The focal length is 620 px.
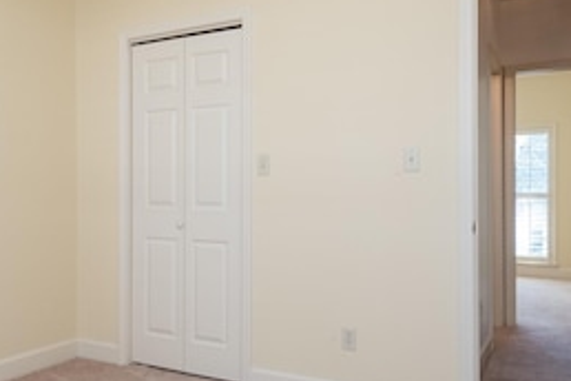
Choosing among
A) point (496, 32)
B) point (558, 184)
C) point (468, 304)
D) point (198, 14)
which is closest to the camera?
point (468, 304)

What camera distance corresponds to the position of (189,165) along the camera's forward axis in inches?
148

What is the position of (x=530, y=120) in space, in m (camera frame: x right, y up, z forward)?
(3.03, 0.90, 8.77)

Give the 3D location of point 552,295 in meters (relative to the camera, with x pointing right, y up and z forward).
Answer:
(2.69, -1.11, 7.17)

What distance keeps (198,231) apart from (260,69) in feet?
3.39

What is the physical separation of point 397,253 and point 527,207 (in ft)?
20.0

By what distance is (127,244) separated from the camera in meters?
3.91

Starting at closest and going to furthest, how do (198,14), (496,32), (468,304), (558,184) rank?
(468,304), (198,14), (496,32), (558,184)

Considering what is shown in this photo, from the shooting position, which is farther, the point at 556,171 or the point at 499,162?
the point at 556,171

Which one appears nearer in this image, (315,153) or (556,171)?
(315,153)

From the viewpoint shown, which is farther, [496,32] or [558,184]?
[558,184]

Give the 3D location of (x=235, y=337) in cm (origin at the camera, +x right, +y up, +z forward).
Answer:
(-32, -86, 362)

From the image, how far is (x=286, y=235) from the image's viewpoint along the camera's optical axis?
136 inches

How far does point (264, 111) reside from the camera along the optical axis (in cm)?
349

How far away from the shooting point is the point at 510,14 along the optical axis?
552cm

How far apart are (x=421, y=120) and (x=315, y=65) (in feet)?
2.06

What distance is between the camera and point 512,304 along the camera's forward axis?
5.73 meters

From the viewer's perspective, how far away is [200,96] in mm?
3707

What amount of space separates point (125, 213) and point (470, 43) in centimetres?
221

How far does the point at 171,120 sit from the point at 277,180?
2.76 feet

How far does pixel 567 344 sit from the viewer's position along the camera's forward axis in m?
4.99

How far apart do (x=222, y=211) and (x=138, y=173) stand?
673mm

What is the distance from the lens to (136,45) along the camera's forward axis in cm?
389
